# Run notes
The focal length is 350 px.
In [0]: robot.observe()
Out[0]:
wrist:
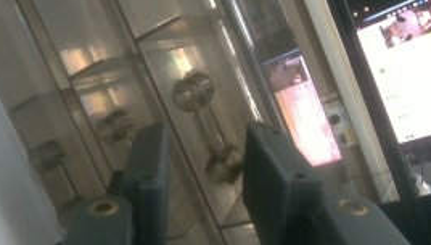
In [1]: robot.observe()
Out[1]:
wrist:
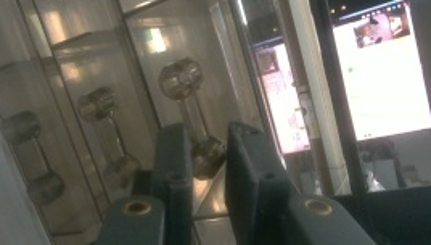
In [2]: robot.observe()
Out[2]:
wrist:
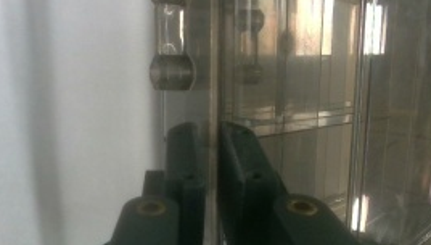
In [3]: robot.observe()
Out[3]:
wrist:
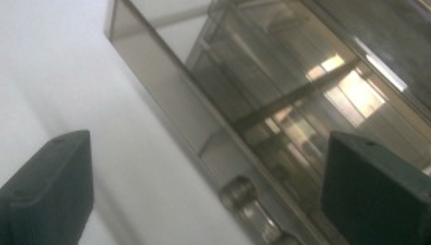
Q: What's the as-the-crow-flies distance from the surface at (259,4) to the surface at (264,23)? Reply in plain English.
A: The 3D distance between the surface at (259,4) and the surface at (264,23) comes to 0.012 m.
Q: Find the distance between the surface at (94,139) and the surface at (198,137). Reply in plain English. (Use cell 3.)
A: As the crow flies, the surface at (94,139) to the surface at (198,137) is 0.091 m.
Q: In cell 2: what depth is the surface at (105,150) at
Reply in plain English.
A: The surface at (105,150) has a depth from the camera of 0.180 m.
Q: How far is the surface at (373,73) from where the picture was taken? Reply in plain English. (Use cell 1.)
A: The range from the camera to the surface at (373,73) is 1.444 m.
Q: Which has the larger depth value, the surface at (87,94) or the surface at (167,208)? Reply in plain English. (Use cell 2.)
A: When the surface at (87,94) and the surface at (167,208) are compared by camera distance, the farther is the surface at (87,94).
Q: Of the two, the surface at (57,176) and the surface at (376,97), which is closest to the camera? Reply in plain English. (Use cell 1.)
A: Of the surface at (57,176) and the surface at (376,97), the shallower in depth is the surface at (57,176).
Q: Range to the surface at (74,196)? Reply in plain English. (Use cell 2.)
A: The depth of the surface at (74,196) is 0.171 m.
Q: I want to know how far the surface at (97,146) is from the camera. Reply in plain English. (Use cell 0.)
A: The surface at (97,146) appears at a camera distance of 0.113 m.
